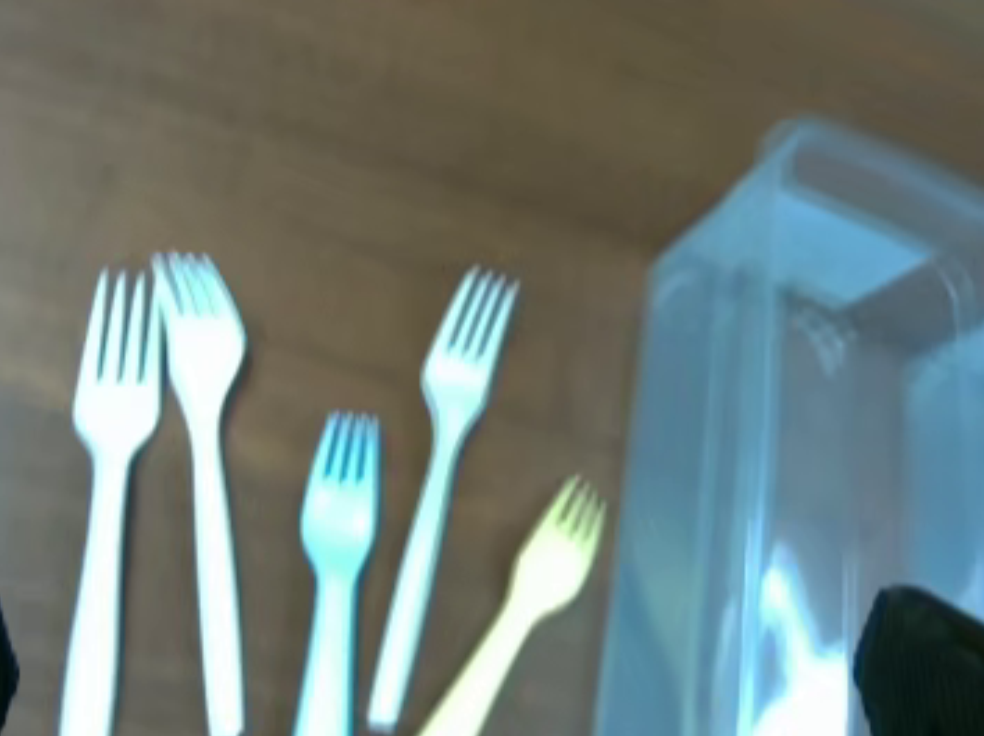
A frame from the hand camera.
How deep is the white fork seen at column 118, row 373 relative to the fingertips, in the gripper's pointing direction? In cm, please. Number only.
20.0
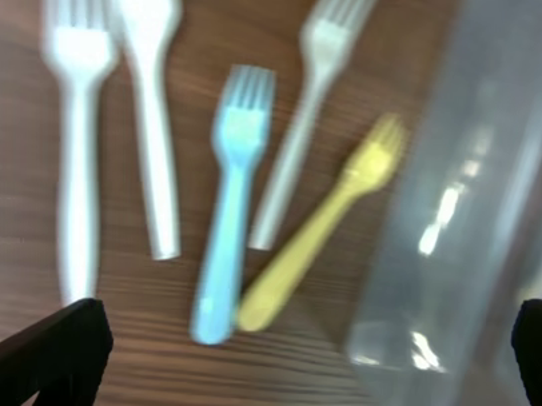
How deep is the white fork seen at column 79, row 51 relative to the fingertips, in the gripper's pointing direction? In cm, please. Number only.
13.3
